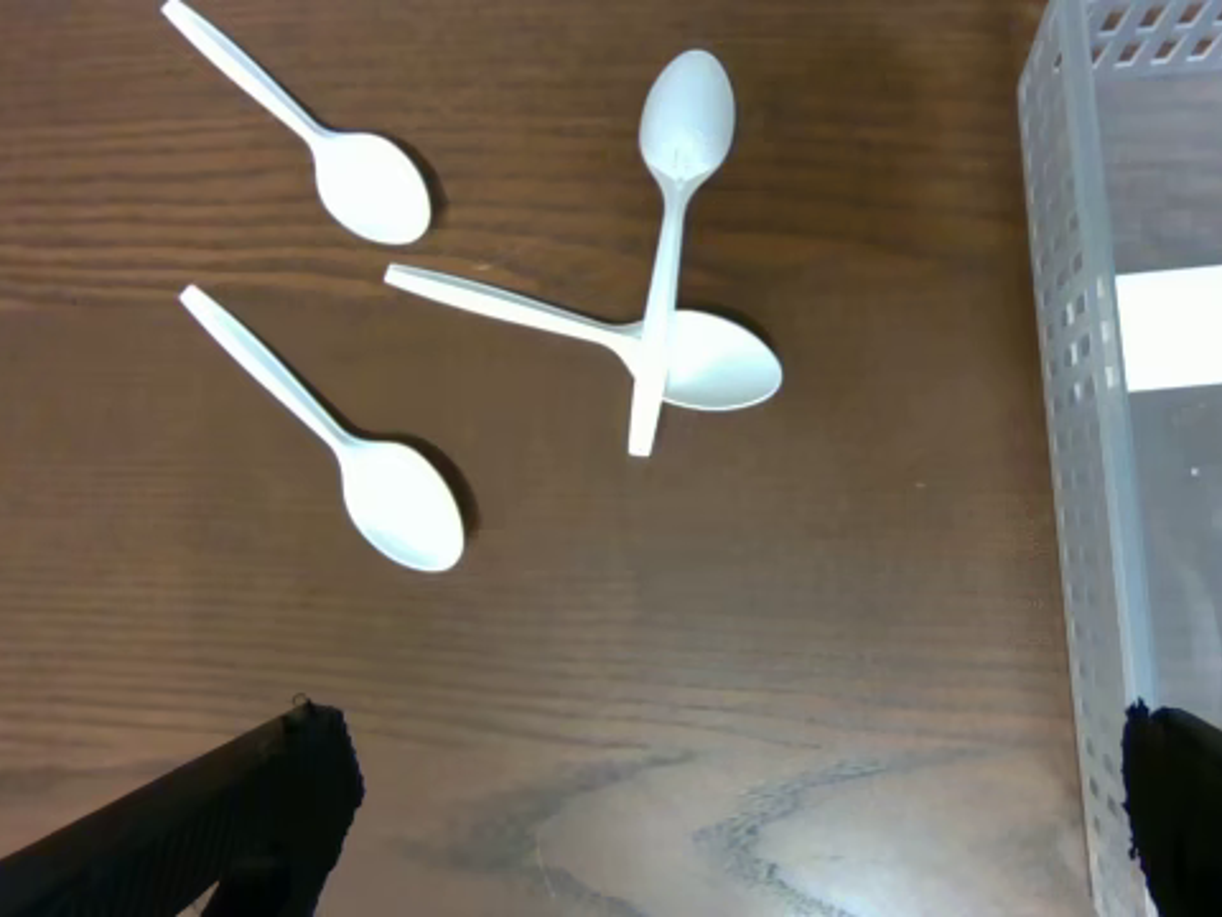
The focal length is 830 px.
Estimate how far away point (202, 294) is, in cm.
34.1
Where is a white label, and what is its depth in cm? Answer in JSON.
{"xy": [1185, 306], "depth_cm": 31.3}
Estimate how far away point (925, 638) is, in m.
0.31
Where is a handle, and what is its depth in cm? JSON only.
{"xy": [245, 347], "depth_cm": 33.6}
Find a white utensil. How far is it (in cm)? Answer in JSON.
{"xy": [398, 495], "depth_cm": 31.9}
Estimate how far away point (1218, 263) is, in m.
0.31
